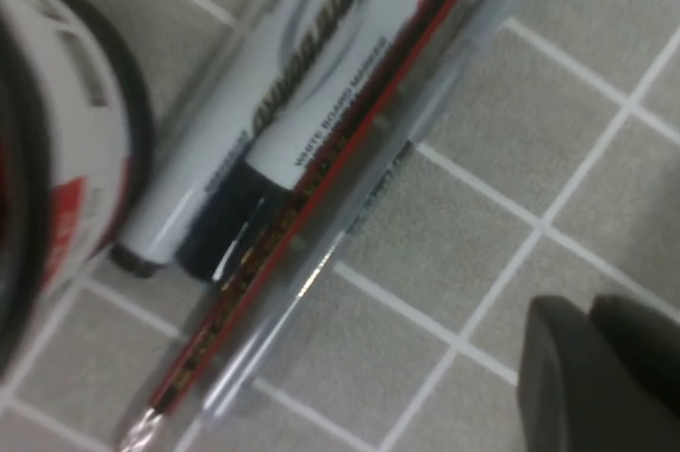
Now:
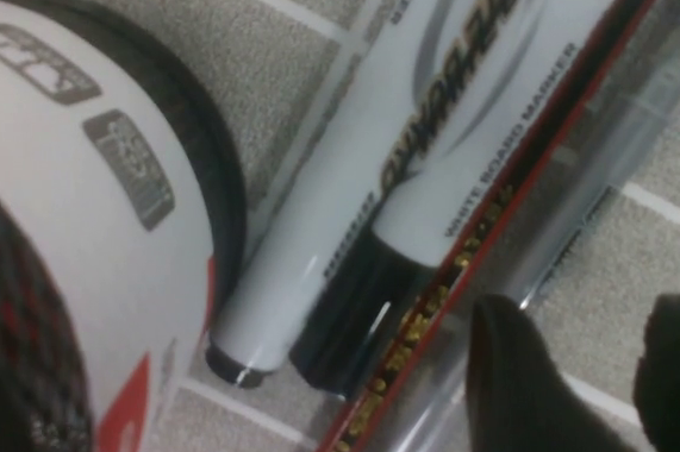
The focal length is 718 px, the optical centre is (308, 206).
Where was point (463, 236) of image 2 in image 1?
[310, 169]
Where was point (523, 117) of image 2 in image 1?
[351, 84]
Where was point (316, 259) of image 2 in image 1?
[201, 178]
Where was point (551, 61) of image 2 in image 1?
[370, 48]
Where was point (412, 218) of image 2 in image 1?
[274, 151]
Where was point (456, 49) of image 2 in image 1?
[309, 34]
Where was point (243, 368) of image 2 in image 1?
[140, 259]
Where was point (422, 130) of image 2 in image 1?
[284, 88]
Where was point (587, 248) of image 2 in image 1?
[397, 192]
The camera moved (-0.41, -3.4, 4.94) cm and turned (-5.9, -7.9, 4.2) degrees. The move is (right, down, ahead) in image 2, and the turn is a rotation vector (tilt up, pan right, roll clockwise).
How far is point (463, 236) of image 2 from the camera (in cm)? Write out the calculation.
Same point in image 1: (310, 169)
Lens distortion: small
Without the rotation = (310, 169) rotated by (5.9, 7.9, -4.2) degrees = (405, 90)
Disparity in y = 90 - 236 = -146 px
Pixels from centre = 90 - 206 = -116 px
Depth = (focal length * move down - pixels from centre * move ahead) / disparity = (718 * (-3.4) - (-116) * 4.94) / (-146) = (-2441.2 - (-573.04)) / (-146) = -1868.16 / (-146) = 12.8 cm
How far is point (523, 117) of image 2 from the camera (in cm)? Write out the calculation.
Same point in image 1: (351, 84)
Lens distortion: small
Without the rotation = (351, 84) rotated by (5.9, 7.9, -4.2) degrees = (442, -3)
Disparity in y = -3 - 117 = -120 px
Pixels from centre = -3 - 206 = -209 px
Depth = (focal length * move down - pixels from centre * move ahead) / disparity = (718 * (-3.4) - (-209) * 4.94) / (-120) = (-2441.2 - (-1032.46)) / (-120) = -1408.74 / (-120) = 11.7 cm
